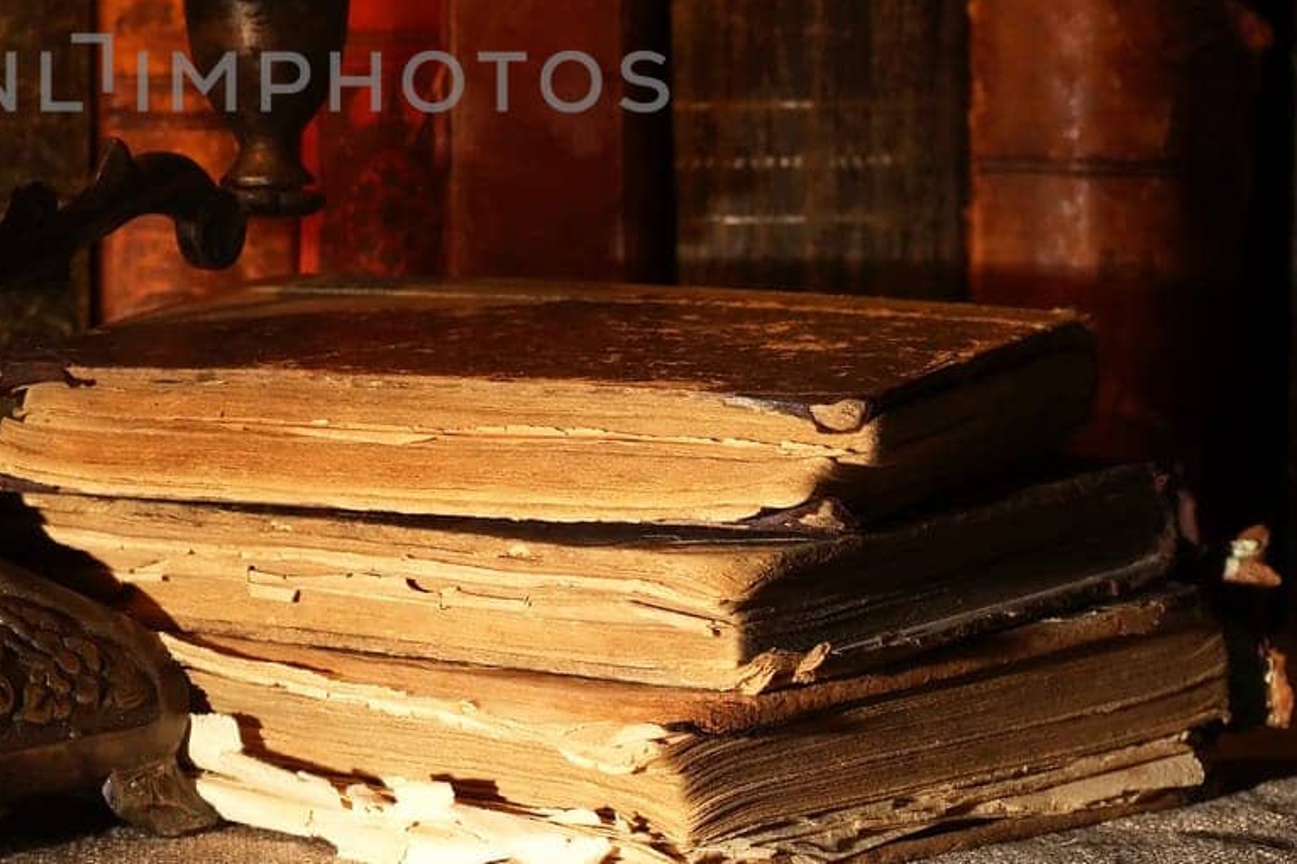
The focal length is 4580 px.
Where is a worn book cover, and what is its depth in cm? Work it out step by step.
Pixel: (615, 580)
Endpoints: (38, 564), (1167, 564)
Apparent span = 1167 - 38 = 1129 px
True span ≈ 16.7 cm
Distance = focal length · true span / apparent span = 4580 · 16.7 / 1129 = 67.7 cm
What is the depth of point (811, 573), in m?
0.657
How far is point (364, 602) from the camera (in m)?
0.681
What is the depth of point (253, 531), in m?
0.689
